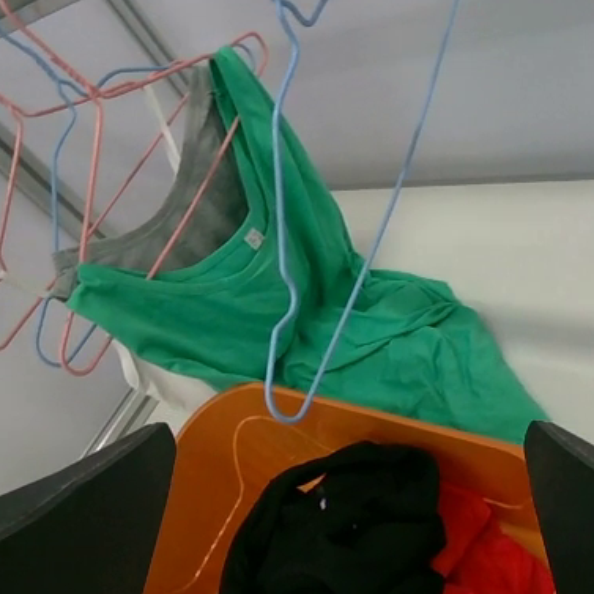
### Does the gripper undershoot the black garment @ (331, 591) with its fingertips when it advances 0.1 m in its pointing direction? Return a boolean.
false

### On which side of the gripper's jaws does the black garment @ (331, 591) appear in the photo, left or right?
left

